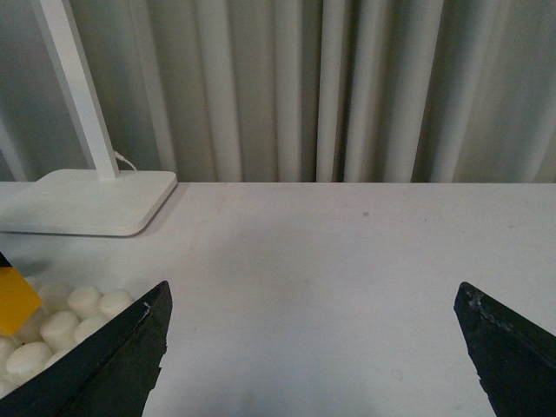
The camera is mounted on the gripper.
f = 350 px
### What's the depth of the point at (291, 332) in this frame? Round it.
Approximately 30 centimeters.

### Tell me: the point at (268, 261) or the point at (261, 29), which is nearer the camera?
The point at (268, 261).

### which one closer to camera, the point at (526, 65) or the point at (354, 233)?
The point at (354, 233).

